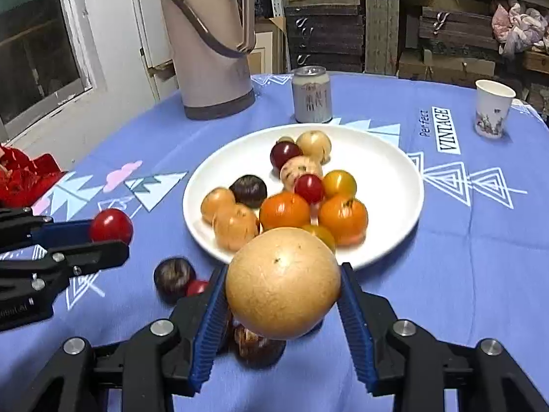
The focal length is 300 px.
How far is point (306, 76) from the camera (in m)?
0.452
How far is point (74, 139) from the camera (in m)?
1.189
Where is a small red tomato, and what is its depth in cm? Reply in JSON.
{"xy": [110, 224], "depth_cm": 16.7}
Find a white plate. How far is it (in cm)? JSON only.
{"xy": [391, 191], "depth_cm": 32.3}
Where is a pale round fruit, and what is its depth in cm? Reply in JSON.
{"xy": [282, 277], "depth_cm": 9.9}
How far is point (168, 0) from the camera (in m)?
0.442
